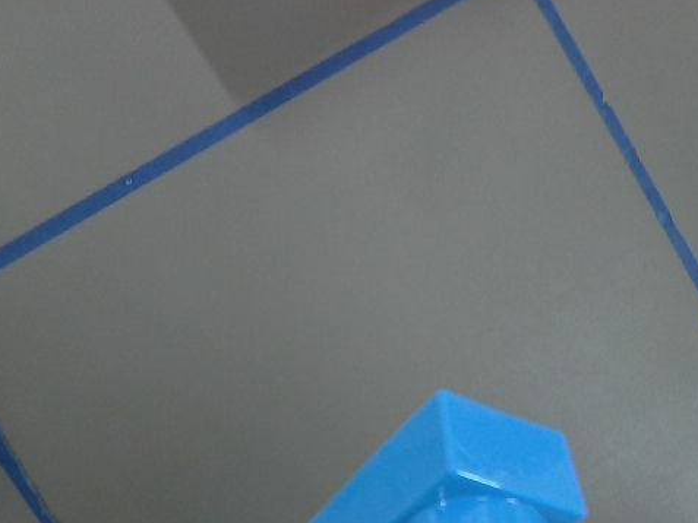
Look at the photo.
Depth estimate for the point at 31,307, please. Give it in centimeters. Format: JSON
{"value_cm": 35.7}
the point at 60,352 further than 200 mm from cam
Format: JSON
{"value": true}
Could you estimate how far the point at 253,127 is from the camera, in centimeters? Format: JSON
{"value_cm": 38.5}
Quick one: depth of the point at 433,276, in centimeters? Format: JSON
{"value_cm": 40.2}
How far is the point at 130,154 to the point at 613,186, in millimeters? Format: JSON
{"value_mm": 291}
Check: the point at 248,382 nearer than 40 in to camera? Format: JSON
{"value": true}
